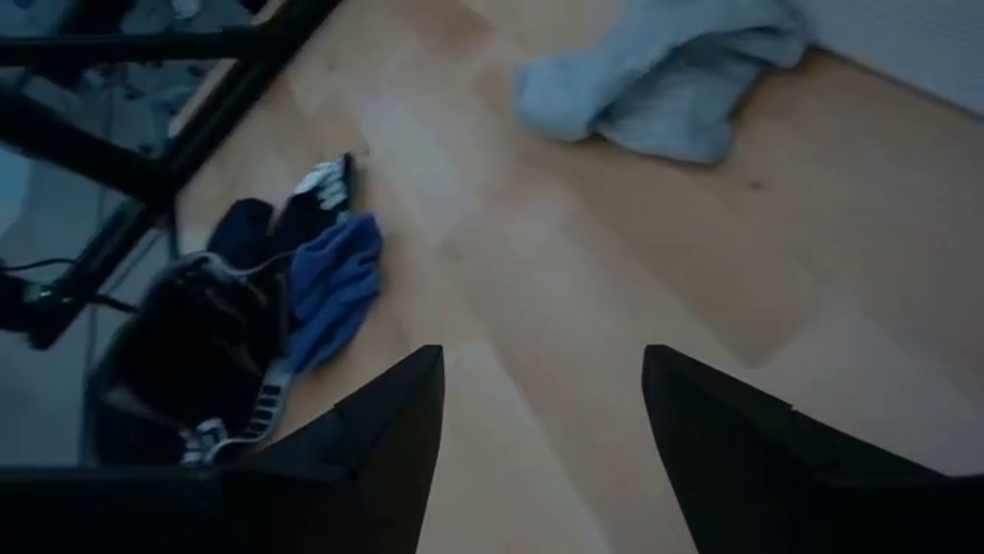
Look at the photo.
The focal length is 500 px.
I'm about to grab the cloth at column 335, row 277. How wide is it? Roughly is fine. Maybe 0.05m.
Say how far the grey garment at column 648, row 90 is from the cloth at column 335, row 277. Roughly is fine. I get 0.21m.
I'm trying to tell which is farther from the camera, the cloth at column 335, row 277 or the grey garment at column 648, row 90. The cloth is deeper.
